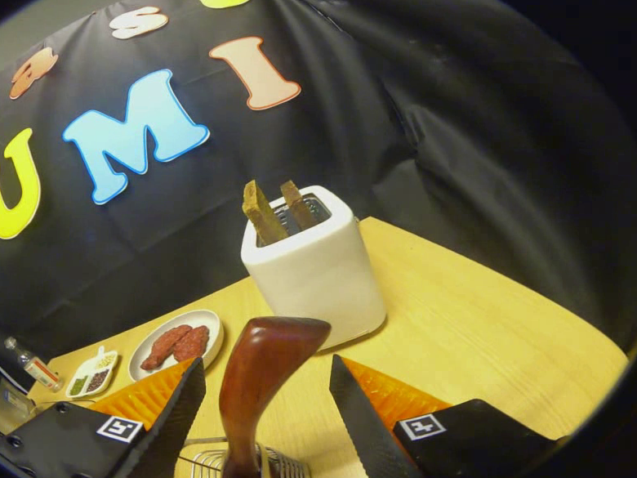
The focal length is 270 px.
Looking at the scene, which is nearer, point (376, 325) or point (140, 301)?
point (376, 325)

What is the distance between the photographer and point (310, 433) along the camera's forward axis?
185mm

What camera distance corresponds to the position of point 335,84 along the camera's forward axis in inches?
24.05

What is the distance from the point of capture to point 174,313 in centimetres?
52.7

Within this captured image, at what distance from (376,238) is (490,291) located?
0.990 feet

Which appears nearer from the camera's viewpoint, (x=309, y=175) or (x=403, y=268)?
(x=403, y=268)

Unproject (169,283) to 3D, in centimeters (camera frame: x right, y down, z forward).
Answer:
(-37.9, 12.8, 58.2)

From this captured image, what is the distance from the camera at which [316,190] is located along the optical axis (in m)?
0.361

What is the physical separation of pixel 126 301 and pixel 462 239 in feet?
3.062

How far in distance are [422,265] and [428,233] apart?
35.3cm

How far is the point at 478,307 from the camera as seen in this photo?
0.271m

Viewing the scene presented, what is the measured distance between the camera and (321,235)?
0.235m

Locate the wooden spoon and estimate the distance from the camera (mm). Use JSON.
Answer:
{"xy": [253, 402], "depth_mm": 84}

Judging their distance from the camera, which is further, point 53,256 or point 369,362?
point 53,256

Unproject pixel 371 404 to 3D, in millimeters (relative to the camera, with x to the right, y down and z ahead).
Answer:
(27, 78, 88)

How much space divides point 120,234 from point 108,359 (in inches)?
13.82

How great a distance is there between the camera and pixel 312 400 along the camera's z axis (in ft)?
0.744

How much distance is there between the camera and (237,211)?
61.3 centimetres
